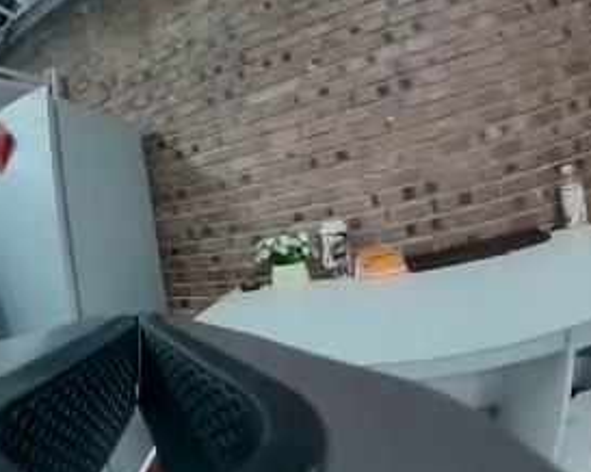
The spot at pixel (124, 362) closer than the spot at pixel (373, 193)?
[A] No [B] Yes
B

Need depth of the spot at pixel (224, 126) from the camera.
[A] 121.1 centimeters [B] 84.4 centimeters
A

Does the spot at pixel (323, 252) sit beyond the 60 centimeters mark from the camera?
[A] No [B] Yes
B

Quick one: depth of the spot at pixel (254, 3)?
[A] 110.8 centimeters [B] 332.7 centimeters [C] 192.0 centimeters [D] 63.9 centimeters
A

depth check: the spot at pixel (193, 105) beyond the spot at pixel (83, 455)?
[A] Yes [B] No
A

